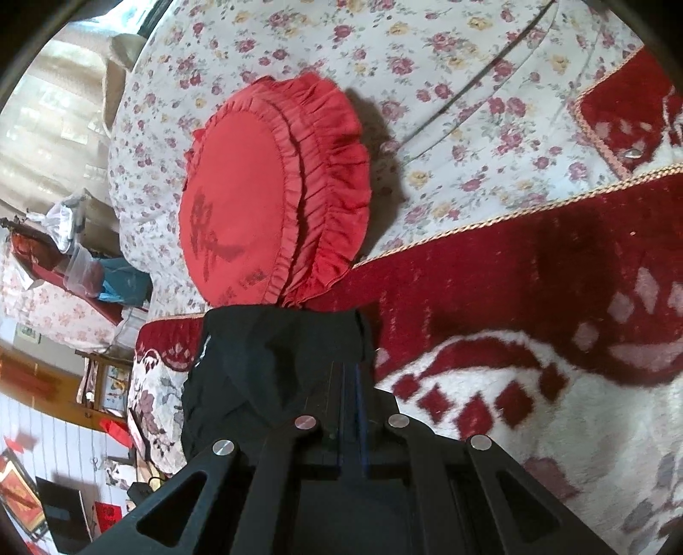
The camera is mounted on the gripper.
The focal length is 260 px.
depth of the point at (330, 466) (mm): 64
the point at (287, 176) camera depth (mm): 246
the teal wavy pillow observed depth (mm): not visible
